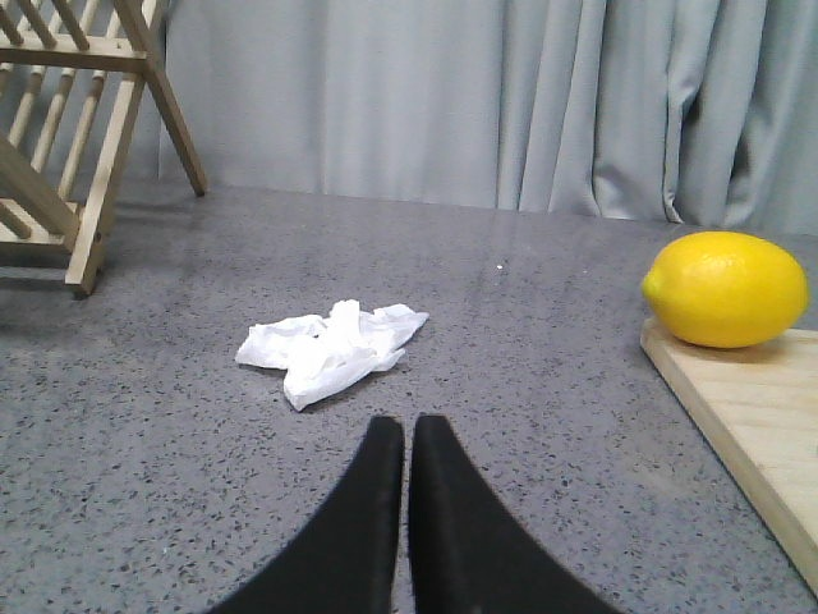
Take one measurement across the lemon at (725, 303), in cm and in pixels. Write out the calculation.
Real span ~ 6.2 cm
Edges: (725, 232), (725, 347)
Apparent span = 347 - 232 = 115 px
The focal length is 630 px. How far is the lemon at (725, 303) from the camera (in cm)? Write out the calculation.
Depth = focal length * real span / apparent span = 630 * 6.2 / 115 = 34.0 cm
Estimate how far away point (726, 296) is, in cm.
32.6
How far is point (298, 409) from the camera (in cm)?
29.9
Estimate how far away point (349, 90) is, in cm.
69.0
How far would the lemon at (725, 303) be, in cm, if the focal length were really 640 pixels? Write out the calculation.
Depth = focal length * real span / apparent span = 640 * 6.2 / 115 = 34.5 cm
